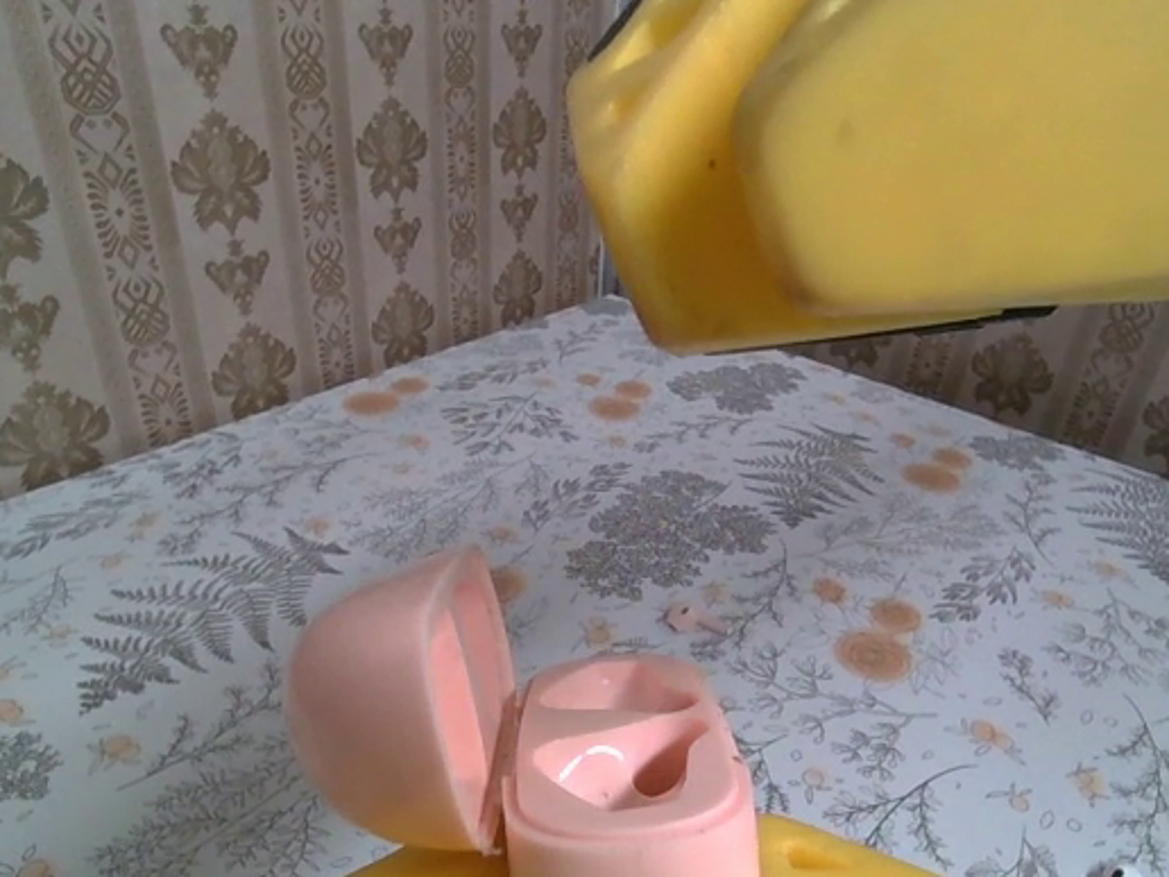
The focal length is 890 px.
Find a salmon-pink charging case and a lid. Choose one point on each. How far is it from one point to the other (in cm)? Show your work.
Salmon-pink charging case: pixel (610, 776), depth ≈ 7.7 cm
Lid: pixel (399, 678), depth ≈ 6.4 cm
Gap across the image ≈ 1.8 cm
Depth gap = 7.7 - 6.4 = 1.3 cm
Straight-line distance = sqrt(gap across the image^2 + depth gap^2) = sqrt(1.8^2 + 1.3^2) = 2.2 cm
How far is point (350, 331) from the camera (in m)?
0.686
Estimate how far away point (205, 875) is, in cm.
32.2
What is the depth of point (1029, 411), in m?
0.750
